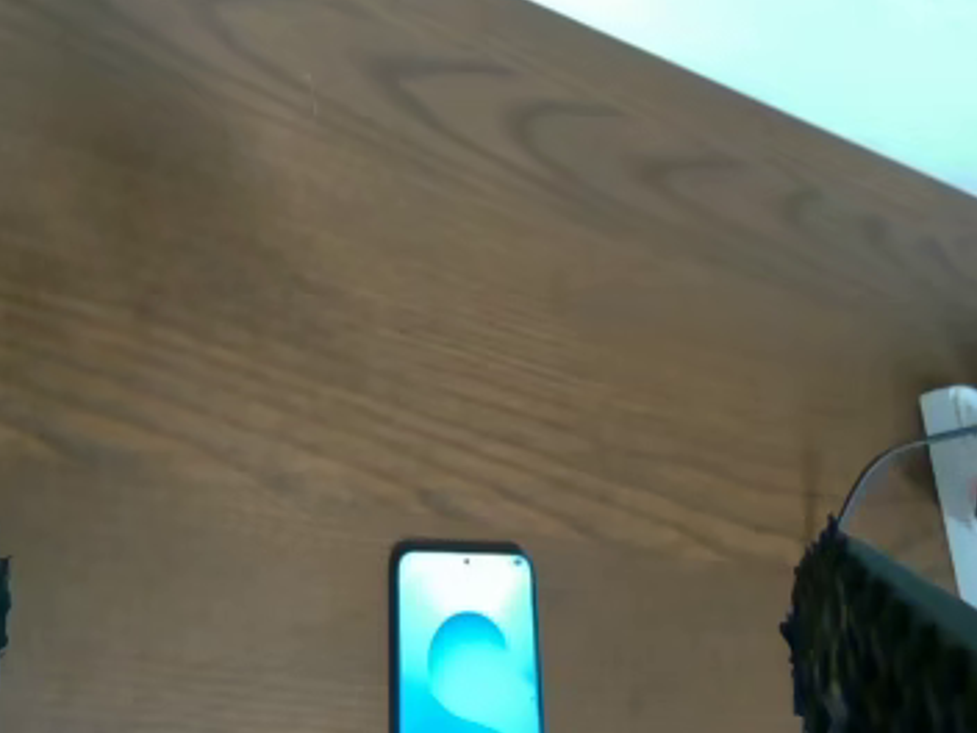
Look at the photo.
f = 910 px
to reach the phone the gripper should move how much each direction in its frame
a. left 26 mm; up 272 mm; forward 217 mm b. left 26 mm; down 272 mm; forward 217 mm c. right 26 mm; up 272 mm; forward 217 mm d. right 26 mm; down 272 mm; forward 217 mm
-> d.
